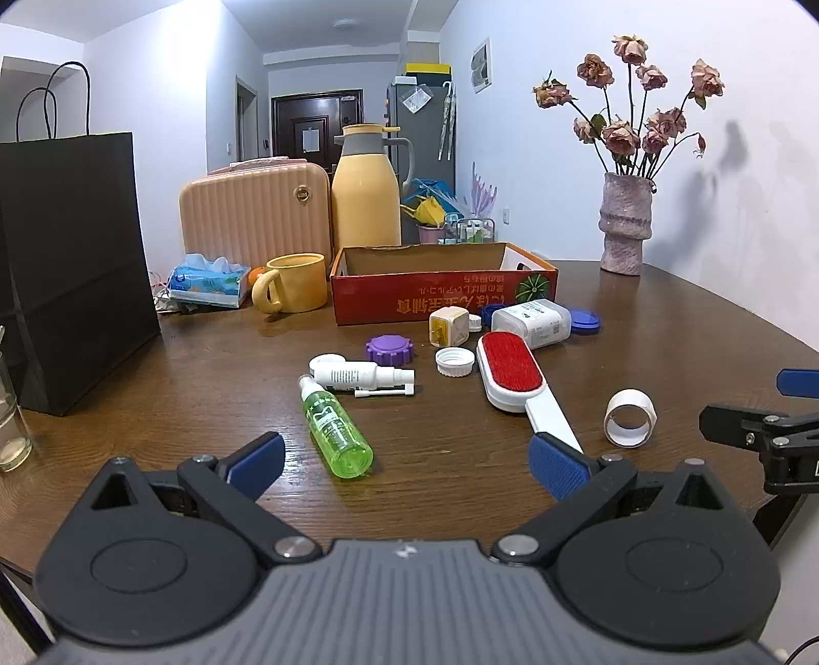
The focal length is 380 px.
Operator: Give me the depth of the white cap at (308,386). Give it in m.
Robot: 0.336
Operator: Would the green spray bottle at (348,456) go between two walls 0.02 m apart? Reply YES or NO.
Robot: NO
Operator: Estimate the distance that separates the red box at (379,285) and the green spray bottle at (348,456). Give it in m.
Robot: 0.295
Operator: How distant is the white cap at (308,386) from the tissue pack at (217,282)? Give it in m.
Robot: 0.366
